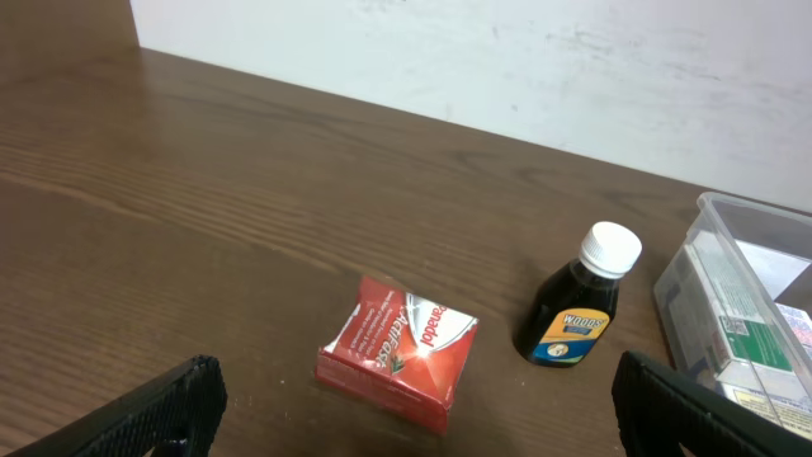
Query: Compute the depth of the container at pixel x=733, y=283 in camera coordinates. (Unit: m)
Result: 0.299 m
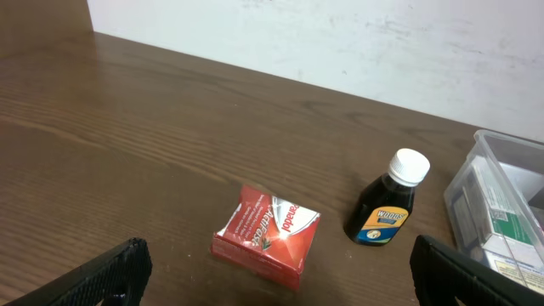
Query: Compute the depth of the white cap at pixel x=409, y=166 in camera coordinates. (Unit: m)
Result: 0.233 m
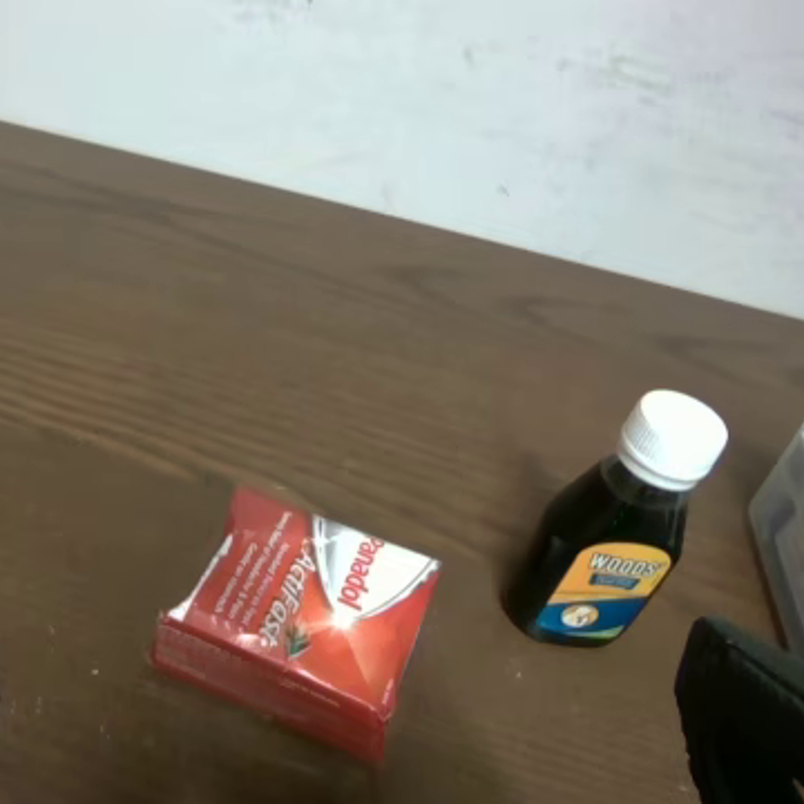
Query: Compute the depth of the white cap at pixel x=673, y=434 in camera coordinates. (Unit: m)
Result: 0.234 m
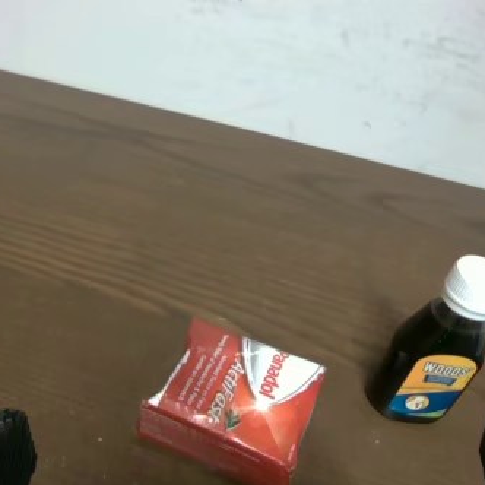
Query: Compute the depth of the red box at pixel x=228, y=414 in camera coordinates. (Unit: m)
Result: 0.242 m
